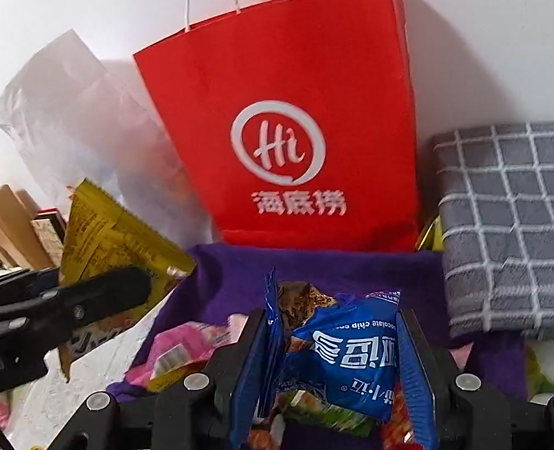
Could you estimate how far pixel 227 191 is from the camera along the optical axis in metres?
0.34

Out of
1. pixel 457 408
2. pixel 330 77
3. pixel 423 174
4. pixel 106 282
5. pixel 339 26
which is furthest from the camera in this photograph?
pixel 423 174

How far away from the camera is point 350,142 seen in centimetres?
25.8

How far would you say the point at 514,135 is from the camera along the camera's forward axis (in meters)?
0.29

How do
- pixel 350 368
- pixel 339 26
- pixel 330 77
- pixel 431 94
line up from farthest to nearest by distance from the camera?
1. pixel 431 94
2. pixel 330 77
3. pixel 339 26
4. pixel 350 368

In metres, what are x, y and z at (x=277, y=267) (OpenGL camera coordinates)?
(0.000, -0.046, -0.366)

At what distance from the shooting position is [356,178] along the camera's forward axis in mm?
281

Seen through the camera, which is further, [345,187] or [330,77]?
[345,187]

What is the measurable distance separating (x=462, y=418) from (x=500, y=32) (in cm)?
34.6

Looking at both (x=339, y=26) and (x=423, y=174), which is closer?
(x=339, y=26)

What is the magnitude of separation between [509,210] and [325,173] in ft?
0.58

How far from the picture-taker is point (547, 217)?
24.0 cm

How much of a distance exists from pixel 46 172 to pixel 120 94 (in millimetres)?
137

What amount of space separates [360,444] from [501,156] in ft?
1.01

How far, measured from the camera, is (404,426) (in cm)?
19.1

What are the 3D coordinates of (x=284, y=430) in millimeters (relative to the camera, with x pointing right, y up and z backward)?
(0, -167, -241)

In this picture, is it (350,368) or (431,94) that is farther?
(431,94)

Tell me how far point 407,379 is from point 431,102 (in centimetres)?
32.4

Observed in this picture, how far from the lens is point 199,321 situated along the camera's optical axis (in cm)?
36.2

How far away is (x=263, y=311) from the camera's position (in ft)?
0.38

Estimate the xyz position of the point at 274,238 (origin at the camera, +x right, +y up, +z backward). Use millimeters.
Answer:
(-3, -14, -371)

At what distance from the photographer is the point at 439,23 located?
26.2cm

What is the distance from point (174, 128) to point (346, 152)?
0.539 ft
